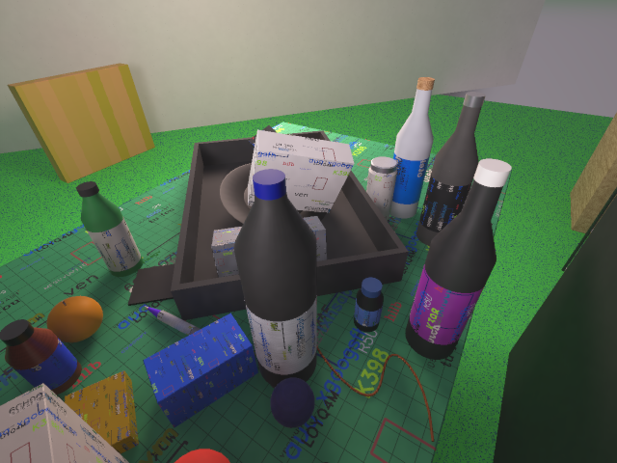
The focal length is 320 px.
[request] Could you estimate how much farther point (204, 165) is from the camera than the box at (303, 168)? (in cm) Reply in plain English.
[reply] About 34.6 centimetres.
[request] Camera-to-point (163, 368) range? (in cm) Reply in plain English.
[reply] Roughly 39.7 centimetres from the viewpoint.
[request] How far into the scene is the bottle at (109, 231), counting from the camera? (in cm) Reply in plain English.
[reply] Roughly 56.3 centimetres.
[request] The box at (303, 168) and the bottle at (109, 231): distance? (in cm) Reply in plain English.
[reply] It's about 37.5 centimetres.
